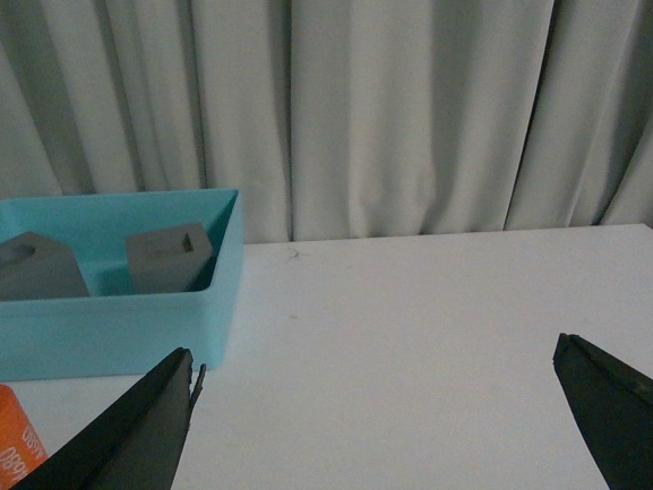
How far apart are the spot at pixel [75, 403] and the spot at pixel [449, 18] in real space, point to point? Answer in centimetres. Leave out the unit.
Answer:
57.3
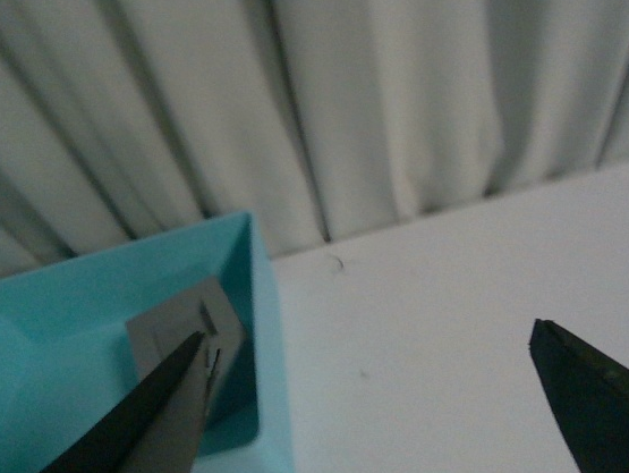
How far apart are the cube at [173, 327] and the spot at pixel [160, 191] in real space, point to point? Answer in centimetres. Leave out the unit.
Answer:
13.6
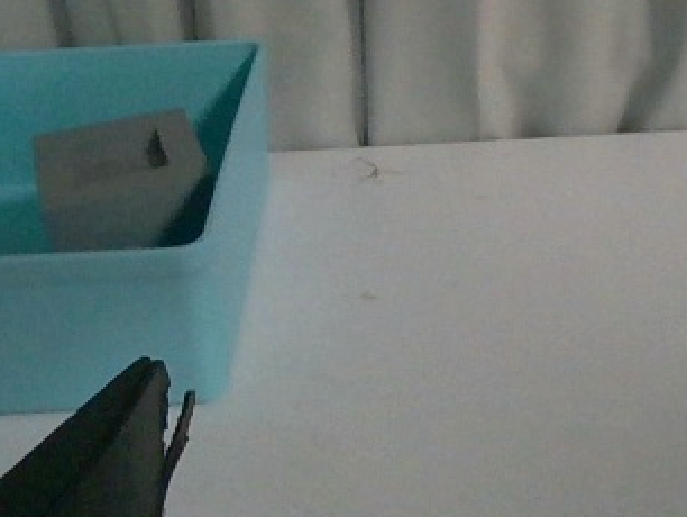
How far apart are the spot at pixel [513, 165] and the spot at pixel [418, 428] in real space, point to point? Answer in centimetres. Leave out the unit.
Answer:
25.6
